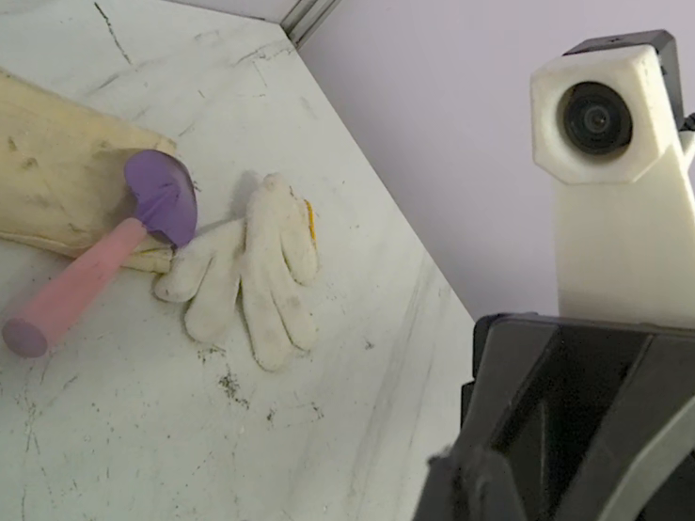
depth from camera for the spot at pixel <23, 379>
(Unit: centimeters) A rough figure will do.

40

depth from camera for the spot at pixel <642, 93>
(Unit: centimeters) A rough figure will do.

14

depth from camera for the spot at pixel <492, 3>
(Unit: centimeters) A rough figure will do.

74

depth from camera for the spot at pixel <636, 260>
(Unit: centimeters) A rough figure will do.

17

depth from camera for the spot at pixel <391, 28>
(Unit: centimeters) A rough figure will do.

82

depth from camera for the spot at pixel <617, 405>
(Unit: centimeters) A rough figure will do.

14

